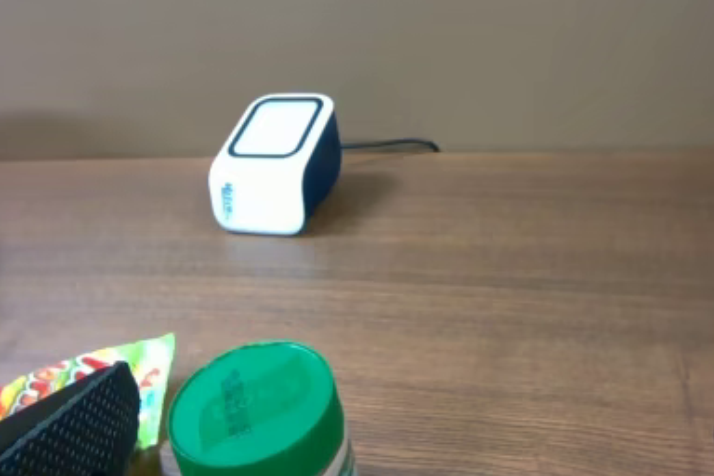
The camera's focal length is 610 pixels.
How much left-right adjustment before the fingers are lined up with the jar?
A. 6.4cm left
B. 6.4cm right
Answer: A. 6.4cm left
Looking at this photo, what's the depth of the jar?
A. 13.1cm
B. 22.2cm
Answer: B. 22.2cm
